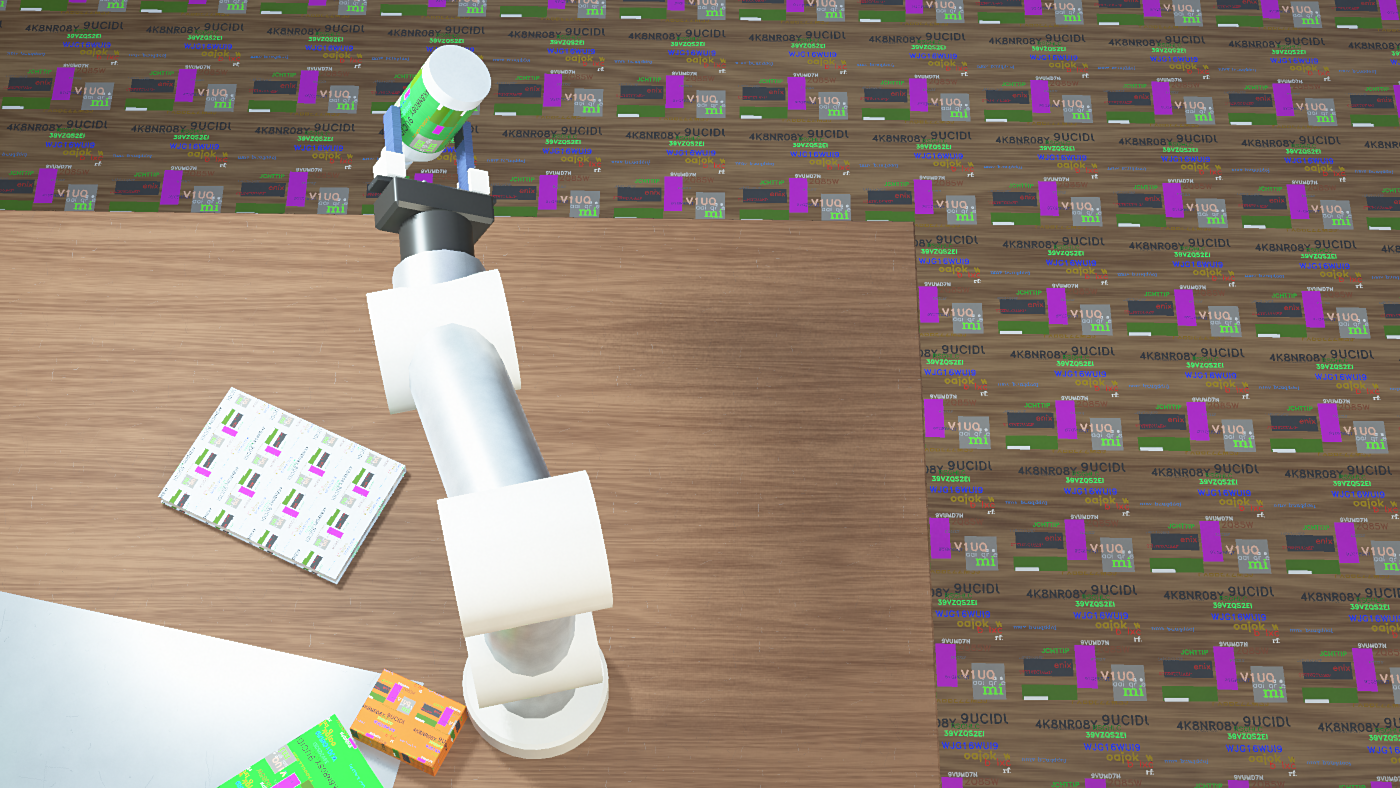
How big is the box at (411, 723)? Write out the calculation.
Real size ~ 9.6 cm
Opposite edges: (365, 701), (452, 742)
Size in the image = sqrt((452 - 365)**2 + (742 - 701)**2) = 96 px
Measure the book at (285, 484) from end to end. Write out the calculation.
Real size ~ 21.1 cm
Opposite edges: (195, 443), (372, 525)
Size in the image = sqrt((372 - 195)**2 + (525 - 443)**2) = 195 px
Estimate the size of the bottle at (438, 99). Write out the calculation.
Real size ~ 11.2 cm
Opposite edges: (402, 147), (474, 54)
Size in the image = sqrt((474 - 402)**2 + (147 - 54)**2) = 118 px
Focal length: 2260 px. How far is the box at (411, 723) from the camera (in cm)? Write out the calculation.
Depth = focal length * real size / size in the image = 2260 * 9.6 / 96 = 226.0 cm
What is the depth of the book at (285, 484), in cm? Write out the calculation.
Depth = focal length * real size / size in the image = 2260 * 21.1 / 195 = 244.5 cm
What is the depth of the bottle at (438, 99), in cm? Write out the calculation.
Depth = focal length * real size / size in the image = 2260 * 11.2 / 118 = 214.5 cm
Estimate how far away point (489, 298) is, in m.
1.97
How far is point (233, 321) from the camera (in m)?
2.44
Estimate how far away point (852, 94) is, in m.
3.75
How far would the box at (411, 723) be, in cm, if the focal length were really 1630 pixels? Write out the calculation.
Depth = focal length * real size / size in the image = 1630 * 9.6 / 96 = 163.0 cm
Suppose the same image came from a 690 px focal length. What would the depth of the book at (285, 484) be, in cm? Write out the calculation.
Depth = focal length * real size / size in the image = 690 * 21.1 / 195 = 74.7 cm
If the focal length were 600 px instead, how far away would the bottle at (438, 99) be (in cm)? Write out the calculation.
Depth = focal length * real size / size in the image = 600 * 11.2 / 118 = 56.9 cm
